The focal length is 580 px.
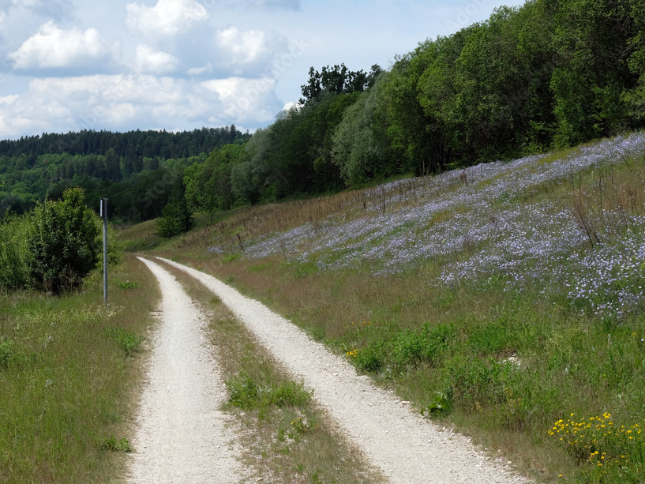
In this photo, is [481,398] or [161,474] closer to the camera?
[161,474]

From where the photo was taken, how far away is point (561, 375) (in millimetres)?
8275

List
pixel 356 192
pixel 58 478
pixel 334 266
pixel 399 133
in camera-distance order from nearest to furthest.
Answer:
pixel 58 478, pixel 334 266, pixel 356 192, pixel 399 133

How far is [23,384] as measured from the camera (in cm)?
980

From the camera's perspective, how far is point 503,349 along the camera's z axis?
1018 cm

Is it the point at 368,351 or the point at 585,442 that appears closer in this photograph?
the point at 585,442

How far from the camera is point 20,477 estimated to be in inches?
245

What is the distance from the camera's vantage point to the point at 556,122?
1649 inches

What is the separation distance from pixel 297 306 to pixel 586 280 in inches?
356

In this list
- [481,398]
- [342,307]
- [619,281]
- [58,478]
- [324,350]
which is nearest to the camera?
[58,478]

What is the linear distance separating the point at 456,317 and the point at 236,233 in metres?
45.5

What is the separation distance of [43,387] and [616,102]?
114 ft

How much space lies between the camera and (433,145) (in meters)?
62.3

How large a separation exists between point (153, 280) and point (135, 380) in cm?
2073

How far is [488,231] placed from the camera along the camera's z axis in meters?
17.8

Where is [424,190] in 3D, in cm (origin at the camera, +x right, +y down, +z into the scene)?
(600, -303, 3418)

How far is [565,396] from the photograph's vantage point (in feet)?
24.7

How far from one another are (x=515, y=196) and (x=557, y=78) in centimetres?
2087

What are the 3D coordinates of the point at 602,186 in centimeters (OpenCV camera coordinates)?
(829, -163, 1727)

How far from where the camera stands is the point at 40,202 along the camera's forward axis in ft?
84.3

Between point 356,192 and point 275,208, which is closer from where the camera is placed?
point 356,192

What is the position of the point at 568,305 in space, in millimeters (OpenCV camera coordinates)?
(4617, 1189, 10967)

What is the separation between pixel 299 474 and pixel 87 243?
73.9ft
